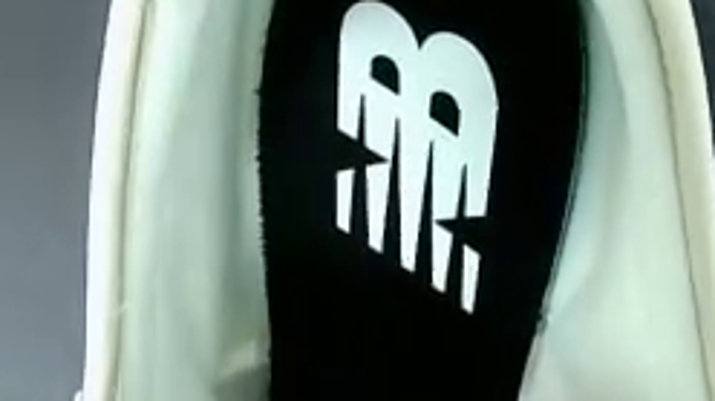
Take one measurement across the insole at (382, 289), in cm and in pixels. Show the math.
Real size ≈ 5.6 cm
Edge pixels: (267, 282), (543, 301)
Size in the image = √((543 − 267)² + (301 − 282)²) = 277 px
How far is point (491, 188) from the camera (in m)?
0.111
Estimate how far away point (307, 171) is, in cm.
11.4
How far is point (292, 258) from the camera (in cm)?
12.1
